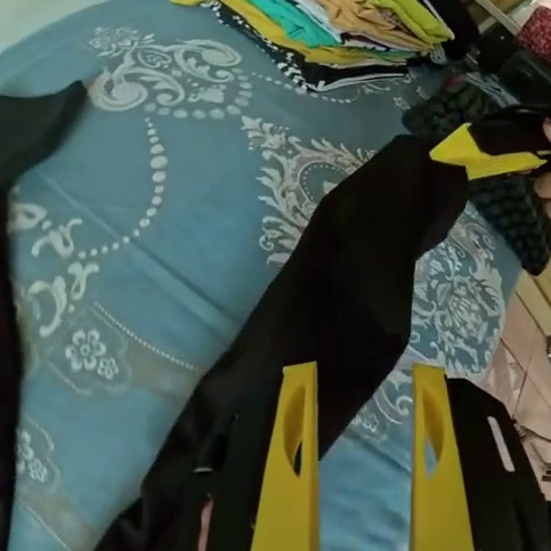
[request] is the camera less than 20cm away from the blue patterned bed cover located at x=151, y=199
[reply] Nope.
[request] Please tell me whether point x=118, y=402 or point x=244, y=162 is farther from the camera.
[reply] Point x=244, y=162.
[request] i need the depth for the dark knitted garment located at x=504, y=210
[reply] Around 54.8cm.
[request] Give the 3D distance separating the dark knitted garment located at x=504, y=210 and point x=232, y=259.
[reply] Around 53.5cm.
